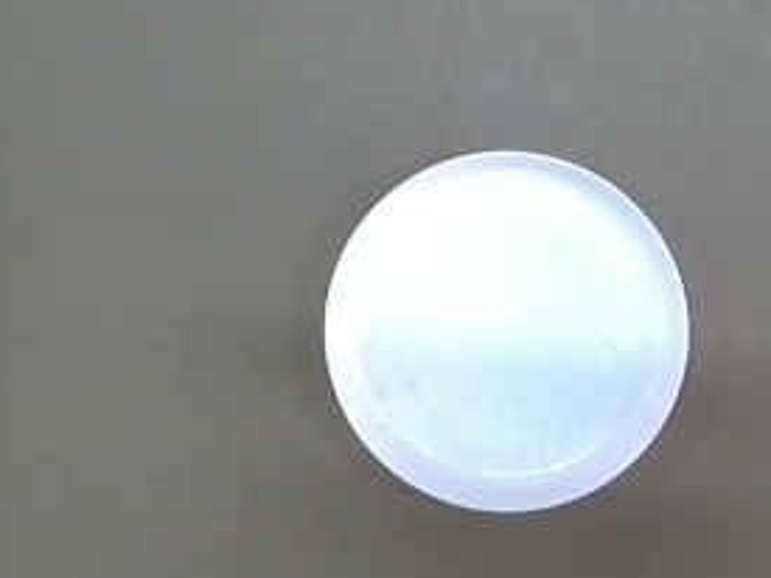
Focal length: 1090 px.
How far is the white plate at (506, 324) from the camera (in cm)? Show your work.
True span ≈ 18.6 cm
Edges: (379, 204), (634, 460)
Apparent span = √((634 − 379)² + (460 − 204)²) = 361 px
Depth = focal length × true span / apparent span = 1090 × 18.6 / 361 = 56.2 cm
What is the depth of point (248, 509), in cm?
58.4
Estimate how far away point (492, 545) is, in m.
0.583
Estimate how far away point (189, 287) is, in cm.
57.5
